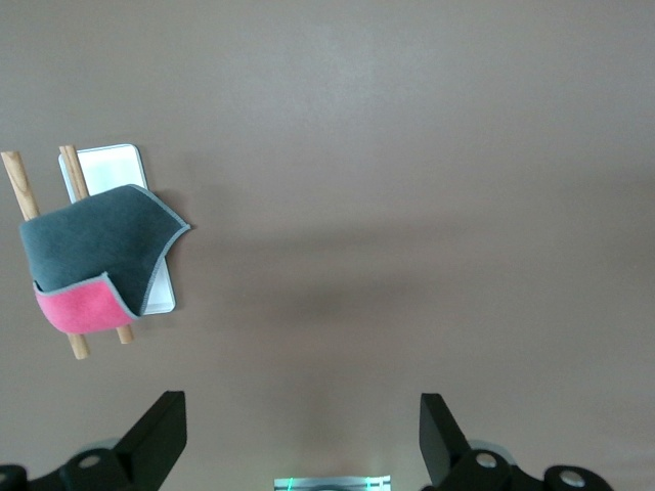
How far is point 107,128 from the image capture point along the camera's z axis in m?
0.52

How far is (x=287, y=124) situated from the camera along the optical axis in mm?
510

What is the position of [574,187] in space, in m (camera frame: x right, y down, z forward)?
(0.325, -0.083, 0.524)

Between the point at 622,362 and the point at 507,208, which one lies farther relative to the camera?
the point at 622,362

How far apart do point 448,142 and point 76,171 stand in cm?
44.3

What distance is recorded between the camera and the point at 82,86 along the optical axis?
1.647 ft

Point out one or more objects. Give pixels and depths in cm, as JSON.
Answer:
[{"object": "rack", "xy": [107, 164], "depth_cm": 52.6}, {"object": "towel", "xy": [97, 240], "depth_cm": 43.8}]

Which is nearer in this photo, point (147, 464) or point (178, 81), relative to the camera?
point (147, 464)

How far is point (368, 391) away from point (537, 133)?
0.44 meters

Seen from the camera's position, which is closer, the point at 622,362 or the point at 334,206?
the point at 334,206

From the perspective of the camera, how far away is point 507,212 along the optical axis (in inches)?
21.05

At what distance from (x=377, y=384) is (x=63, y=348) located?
0.49 metres

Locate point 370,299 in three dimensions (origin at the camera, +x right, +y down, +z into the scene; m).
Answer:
(0.058, 0.071, 0.573)

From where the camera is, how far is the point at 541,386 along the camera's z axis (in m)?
0.61

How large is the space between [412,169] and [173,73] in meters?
0.33

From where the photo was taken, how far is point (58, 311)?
1.421 ft

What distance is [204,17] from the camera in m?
0.48

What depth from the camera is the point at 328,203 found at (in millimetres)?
536
